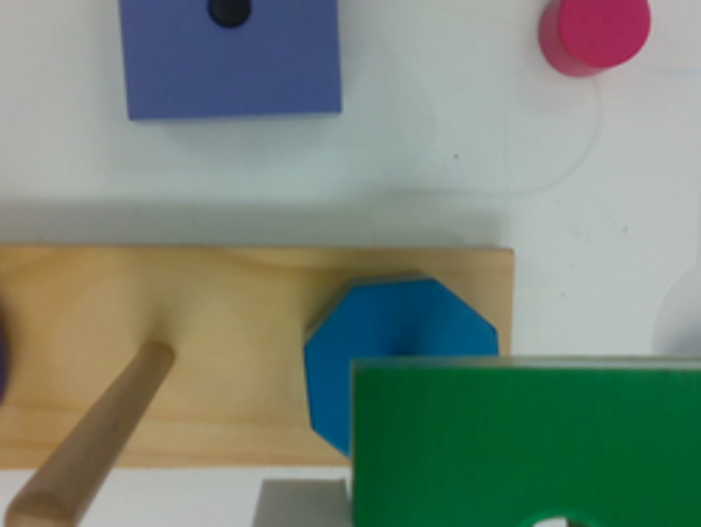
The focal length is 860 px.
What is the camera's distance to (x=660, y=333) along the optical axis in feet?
1.196

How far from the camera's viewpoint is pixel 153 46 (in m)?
0.315

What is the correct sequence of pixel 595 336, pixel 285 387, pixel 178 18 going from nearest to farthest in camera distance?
pixel 178 18
pixel 285 387
pixel 595 336

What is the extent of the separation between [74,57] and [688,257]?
261mm

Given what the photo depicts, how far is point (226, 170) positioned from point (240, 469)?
12.4cm

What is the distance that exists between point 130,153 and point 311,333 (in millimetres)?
107

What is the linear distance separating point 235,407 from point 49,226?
104 millimetres

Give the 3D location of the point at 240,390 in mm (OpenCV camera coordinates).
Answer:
(-43, 50, 340)

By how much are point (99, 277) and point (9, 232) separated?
1.78 inches

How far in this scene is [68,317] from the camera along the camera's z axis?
0.332 meters

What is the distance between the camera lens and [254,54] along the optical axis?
1.040ft

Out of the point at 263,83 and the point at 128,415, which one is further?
the point at 263,83

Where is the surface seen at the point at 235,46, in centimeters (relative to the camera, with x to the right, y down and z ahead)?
(-4.2, -7.9, 31.6)

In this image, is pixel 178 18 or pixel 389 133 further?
pixel 389 133

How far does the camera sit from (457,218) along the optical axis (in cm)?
35.5

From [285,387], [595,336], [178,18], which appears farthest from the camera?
[595,336]

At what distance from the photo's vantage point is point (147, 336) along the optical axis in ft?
1.100

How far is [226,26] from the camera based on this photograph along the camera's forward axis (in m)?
0.317

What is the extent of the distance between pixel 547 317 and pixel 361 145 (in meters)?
0.105

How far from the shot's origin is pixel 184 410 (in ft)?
1.115

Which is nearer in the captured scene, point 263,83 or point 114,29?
point 263,83

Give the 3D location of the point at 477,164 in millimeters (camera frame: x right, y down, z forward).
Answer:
(52, -40, 354)

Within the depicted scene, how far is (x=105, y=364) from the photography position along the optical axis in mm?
335
